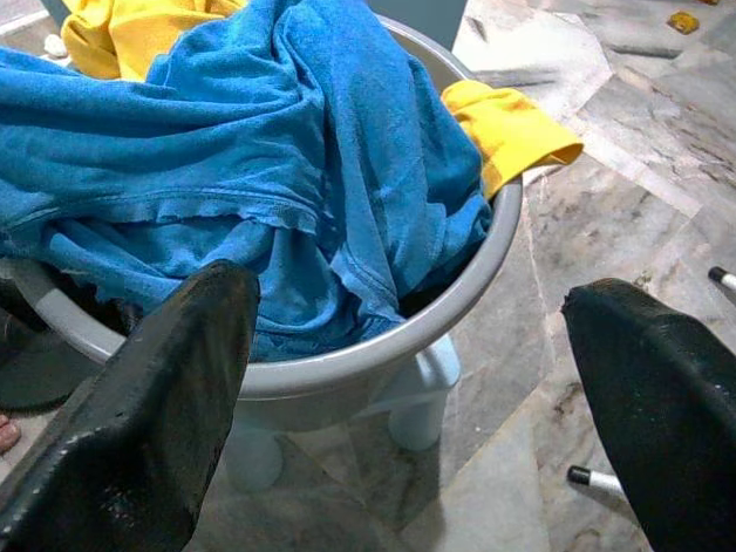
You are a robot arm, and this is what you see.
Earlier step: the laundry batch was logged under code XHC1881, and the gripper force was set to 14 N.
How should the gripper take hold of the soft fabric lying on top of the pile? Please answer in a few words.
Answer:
Pinch a loose fold and lift gently.
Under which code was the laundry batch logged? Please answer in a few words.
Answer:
Code XHC1881
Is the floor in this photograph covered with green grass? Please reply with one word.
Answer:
No
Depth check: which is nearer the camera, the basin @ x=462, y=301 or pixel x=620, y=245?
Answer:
The basin @ x=462, y=301
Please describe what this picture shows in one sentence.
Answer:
Two dark gripper fingers are positioned near a grey basin filled with blue and yellow fabric, which rests on a light-coloured support above a marble-patterned floor.
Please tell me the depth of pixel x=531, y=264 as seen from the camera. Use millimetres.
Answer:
979 mm
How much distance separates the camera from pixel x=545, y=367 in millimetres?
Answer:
875 mm
